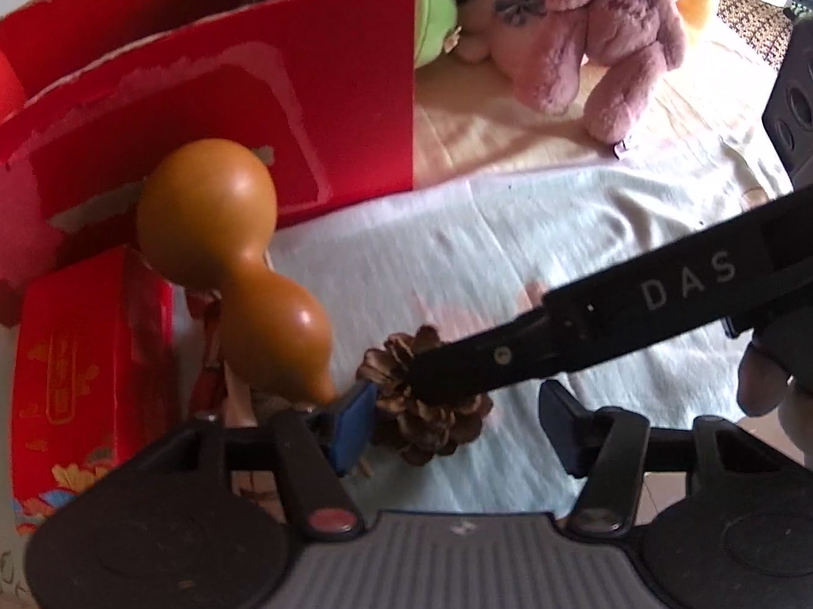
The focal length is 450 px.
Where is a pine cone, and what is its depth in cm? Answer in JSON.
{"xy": [417, 429], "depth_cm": 15.7}
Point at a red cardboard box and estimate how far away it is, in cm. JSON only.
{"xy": [144, 54], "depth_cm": 11.0}
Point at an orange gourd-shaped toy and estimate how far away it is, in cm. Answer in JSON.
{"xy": [208, 202], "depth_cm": 13.1}
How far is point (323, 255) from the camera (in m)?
0.216
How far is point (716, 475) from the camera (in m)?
0.066
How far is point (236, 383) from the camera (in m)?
0.144
